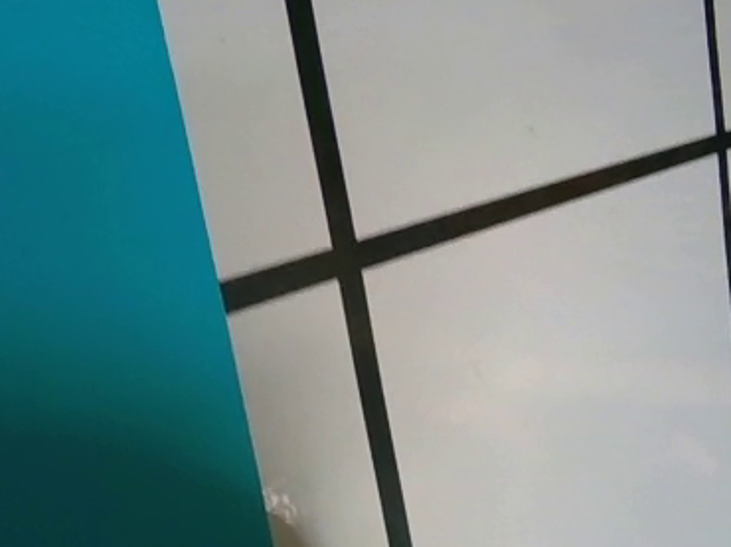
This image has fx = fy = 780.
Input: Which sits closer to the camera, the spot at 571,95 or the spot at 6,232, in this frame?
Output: the spot at 6,232
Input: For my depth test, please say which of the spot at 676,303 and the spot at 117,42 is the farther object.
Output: the spot at 676,303
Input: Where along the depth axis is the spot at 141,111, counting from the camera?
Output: approx. 75 mm
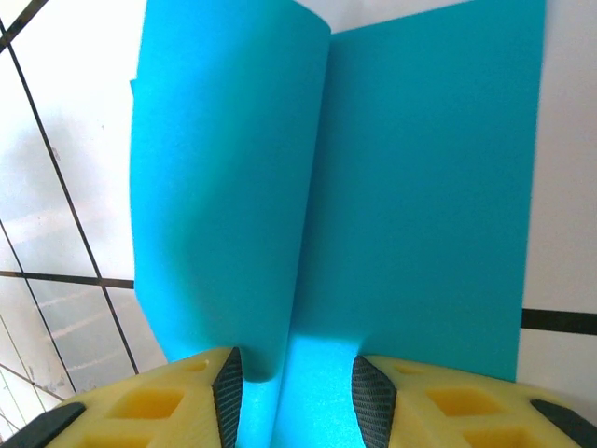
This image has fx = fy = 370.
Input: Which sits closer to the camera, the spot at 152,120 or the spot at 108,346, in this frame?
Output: the spot at 152,120
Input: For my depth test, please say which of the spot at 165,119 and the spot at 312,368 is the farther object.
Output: the spot at 312,368
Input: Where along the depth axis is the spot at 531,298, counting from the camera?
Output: approx. 60 mm
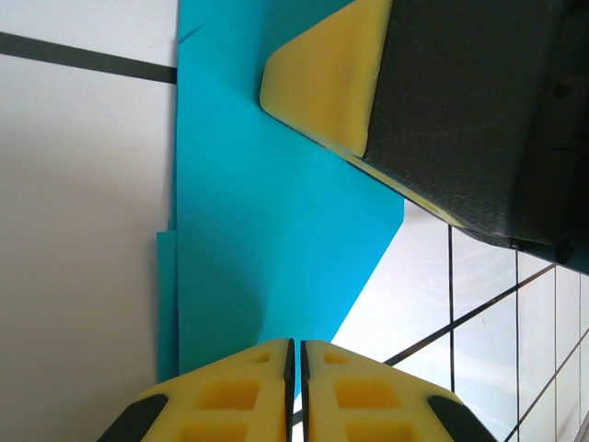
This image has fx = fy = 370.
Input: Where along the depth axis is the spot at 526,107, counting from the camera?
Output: approx. 70 mm
